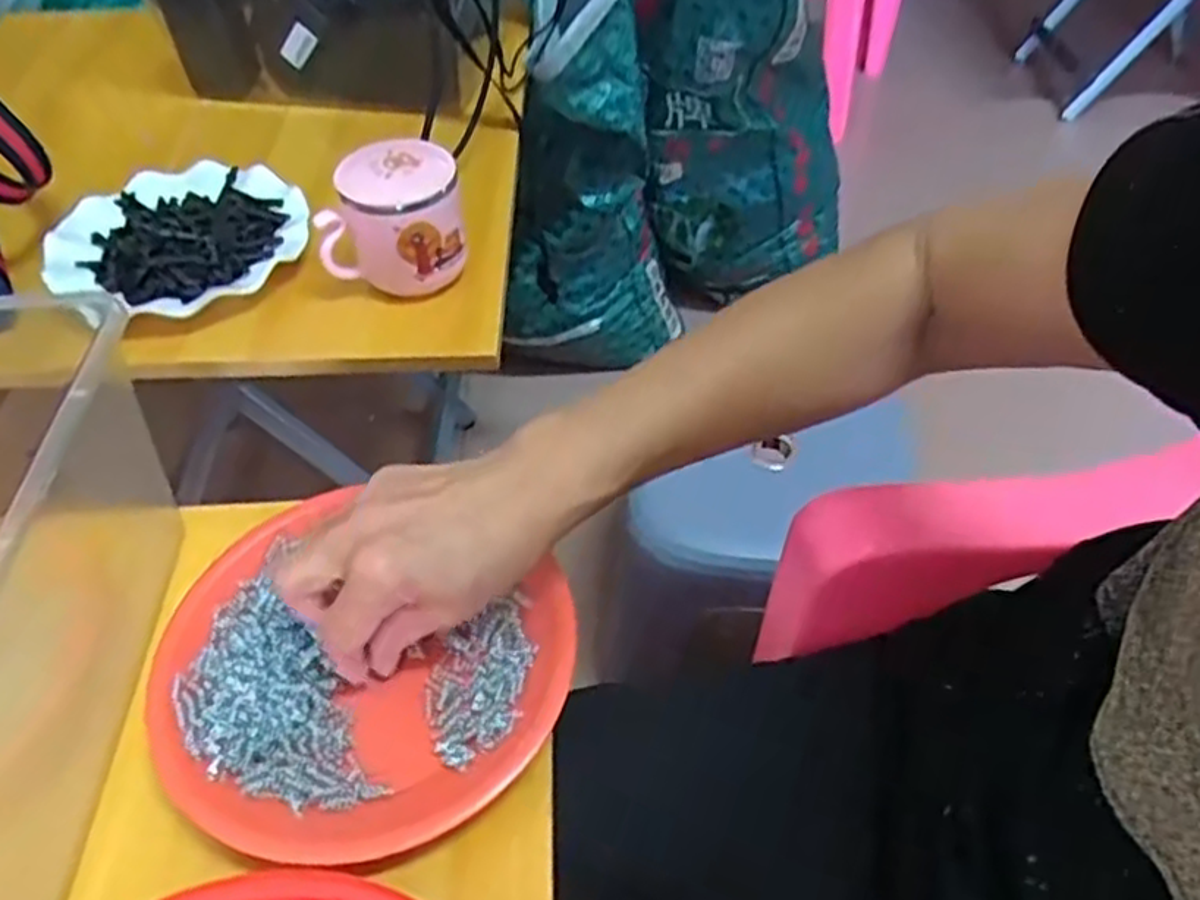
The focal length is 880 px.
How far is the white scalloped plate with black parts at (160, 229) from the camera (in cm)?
66.3
